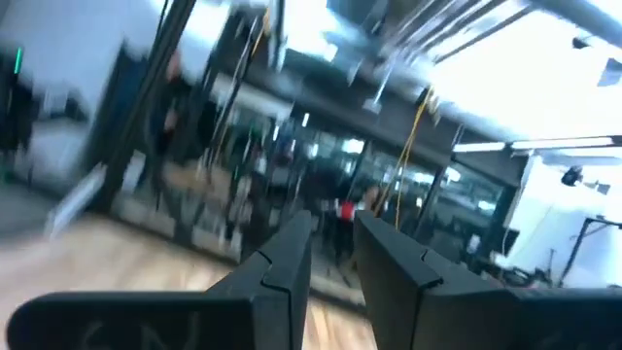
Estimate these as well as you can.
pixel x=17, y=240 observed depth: 20.0 in
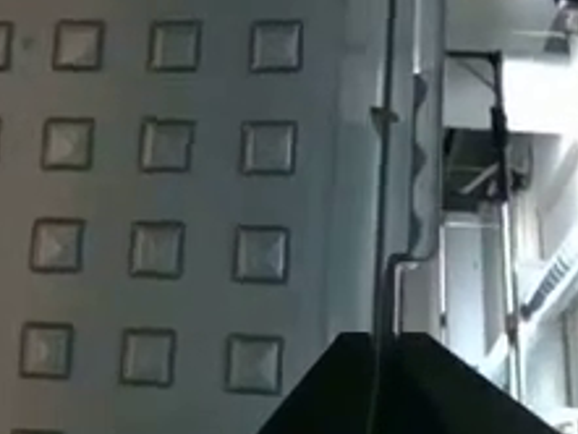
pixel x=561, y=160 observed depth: 195.6 in
